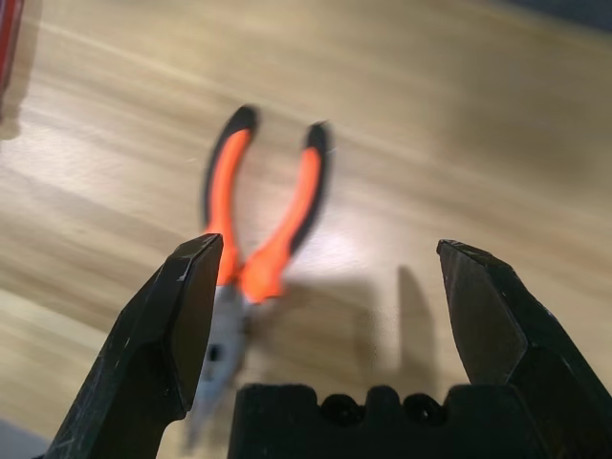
How far into the scene is the wooden table located at (459, 143), counting from the camera?
A: 0.383 m
B: 0.781 m
C: 0.188 m
C: 0.188 m
How far into the scene is the orange-and-black-handled pliers located at (263, 274), counting from the camera?
A: 0.023 m
B: 0.089 m
C: 0.045 m
D: 0.175 m
D: 0.175 m
How far into the scene is the point at (133, 131), counting from the camera?
A: 0.124 m
B: 0.204 m
B: 0.204 m
How far into the scene is the point at (579, 299), counting from the camera?
A: 1.474 m
B: 0.720 m
C: 0.352 m
D: 0.172 m
D: 0.172 m
How far into the scene is the point at (61, 26), counting from the camera?
A: 0.055 m
B: 0.221 m
C: 0.110 m
D: 0.028 m
B: 0.221 m
